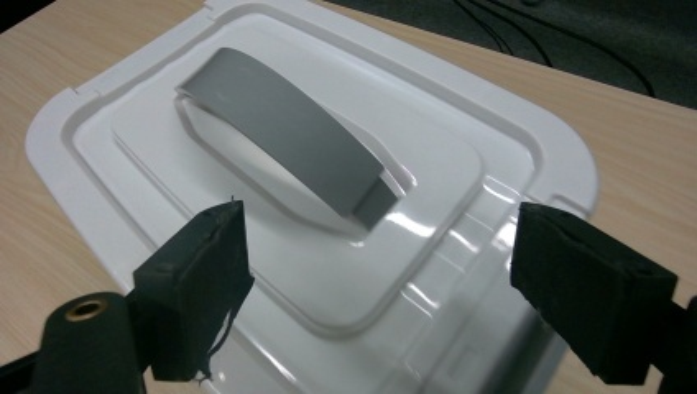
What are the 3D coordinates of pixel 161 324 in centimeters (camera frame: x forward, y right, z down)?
(6.5, -3.4, 2.3)

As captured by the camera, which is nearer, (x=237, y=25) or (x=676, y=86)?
(x=237, y=25)

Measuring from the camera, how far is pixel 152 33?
1.439 ft

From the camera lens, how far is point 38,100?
39.1cm

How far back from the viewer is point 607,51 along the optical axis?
47.25 inches

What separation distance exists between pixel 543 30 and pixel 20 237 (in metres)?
1.54

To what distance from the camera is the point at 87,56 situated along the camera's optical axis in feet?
1.40

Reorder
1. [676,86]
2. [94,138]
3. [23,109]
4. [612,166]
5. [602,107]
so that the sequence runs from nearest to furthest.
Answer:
[94,138], [612,166], [602,107], [23,109], [676,86]

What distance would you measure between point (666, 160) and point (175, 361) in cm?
37.1

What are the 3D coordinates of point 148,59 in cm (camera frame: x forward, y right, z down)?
(29.6, -16.6, -11.4)

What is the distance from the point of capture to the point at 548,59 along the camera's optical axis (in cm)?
121.5

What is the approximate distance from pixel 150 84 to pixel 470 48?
309 mm

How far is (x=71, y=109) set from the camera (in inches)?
10.57

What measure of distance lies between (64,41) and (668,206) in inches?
25.81

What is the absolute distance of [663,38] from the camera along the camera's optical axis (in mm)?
1201

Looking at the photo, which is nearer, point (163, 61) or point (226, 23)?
point (163, 61)

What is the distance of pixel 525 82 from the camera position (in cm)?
34.3

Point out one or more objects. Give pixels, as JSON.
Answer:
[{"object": "lid", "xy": [329, 271]}]
